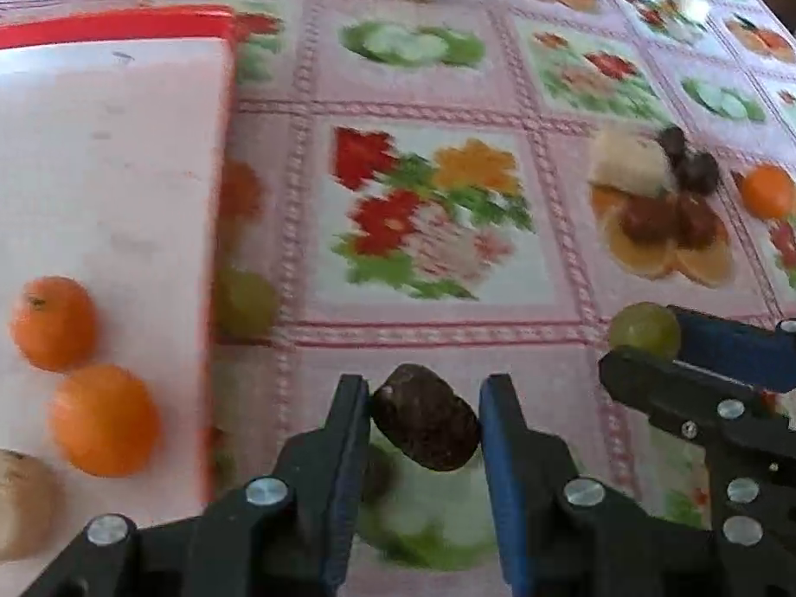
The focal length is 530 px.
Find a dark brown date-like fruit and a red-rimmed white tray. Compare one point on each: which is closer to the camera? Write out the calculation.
Dark brown date-like fruit: pixel (426, 420), depth ≈ 11.3 cm
Red-rimmed white tray: pixel (47, 147), depth ≈ 20.8 cm
Compare the depths: 11.3 < 20.8
Answer: dark brown date-like fruit
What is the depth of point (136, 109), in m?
0.231
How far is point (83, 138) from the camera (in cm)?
21.5
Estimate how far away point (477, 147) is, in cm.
25.9
